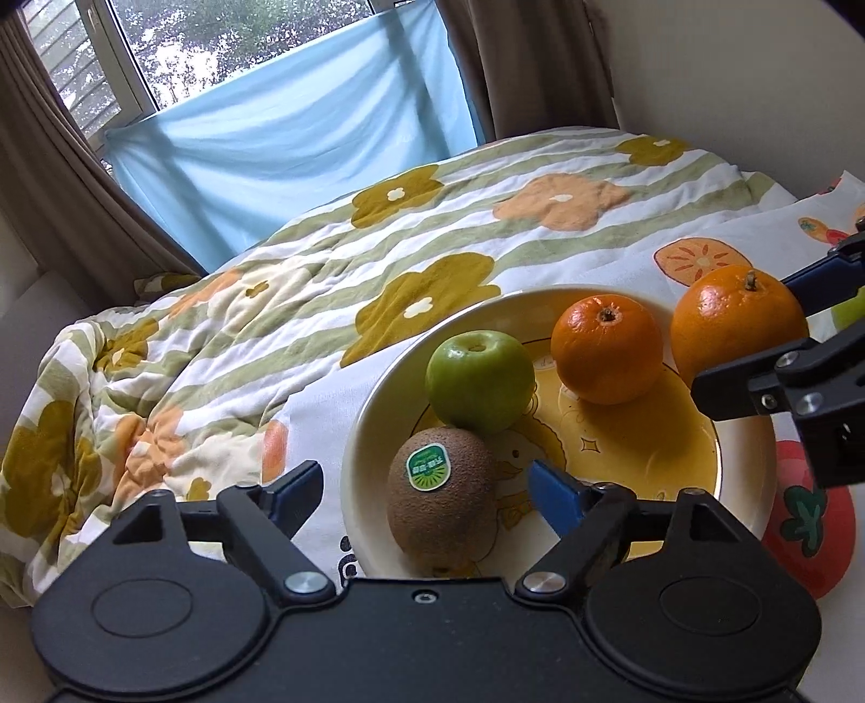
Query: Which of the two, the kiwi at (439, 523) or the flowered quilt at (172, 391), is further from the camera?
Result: the flowered quilt
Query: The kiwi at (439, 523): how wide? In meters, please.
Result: 0.044 meters
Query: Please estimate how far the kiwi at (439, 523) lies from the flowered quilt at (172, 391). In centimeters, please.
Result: 81.6 centimeters
